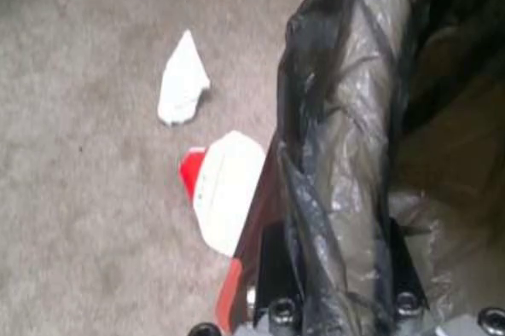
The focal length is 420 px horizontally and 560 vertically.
Operator: I'd like to know the width of the white paper scrap at pixel (183, 80). A rough figure will do. Write numbers in words.
Robot: Sixty-five millimetres
Operator: Is the red-and-white packet at pixel (223, 184) nearer the camera than the white paper scrap at pixel (183, 80), or is it the reverse?
Robot: The red-and-white packet
